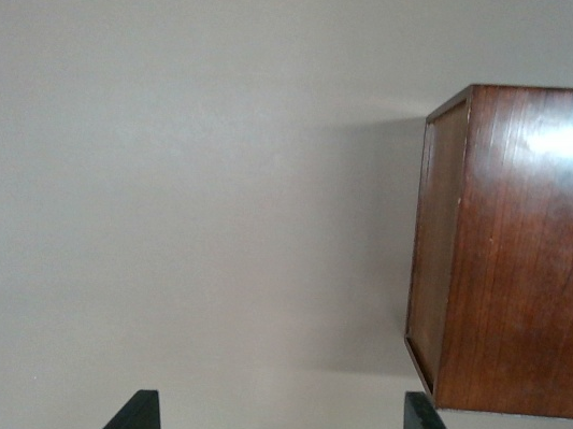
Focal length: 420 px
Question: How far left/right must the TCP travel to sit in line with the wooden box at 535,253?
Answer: right: 24.2 centimetres

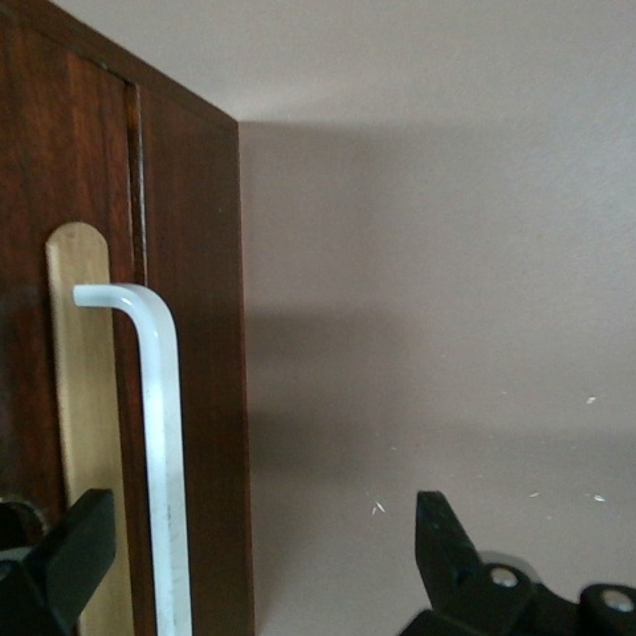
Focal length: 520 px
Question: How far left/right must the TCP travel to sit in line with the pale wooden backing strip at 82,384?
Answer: left: 5.7 centimetres

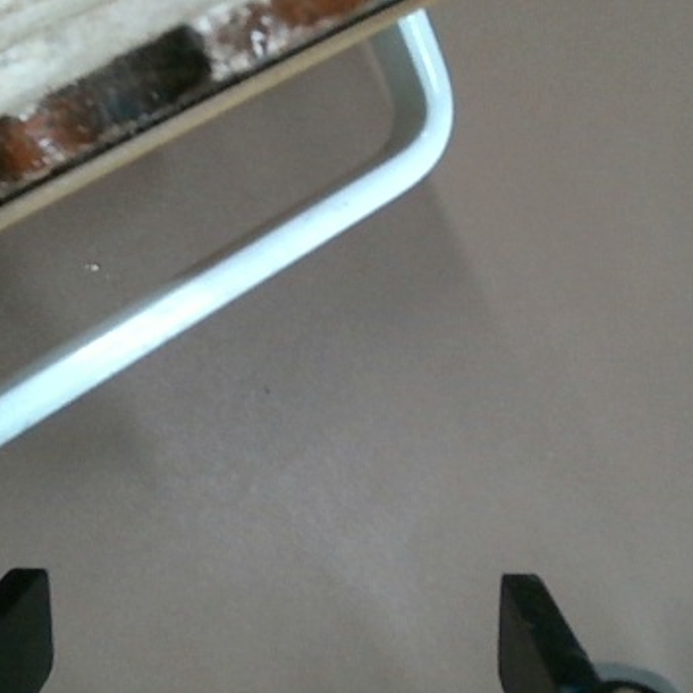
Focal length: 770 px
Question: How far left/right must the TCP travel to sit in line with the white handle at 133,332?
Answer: left: 2.2 centimetres

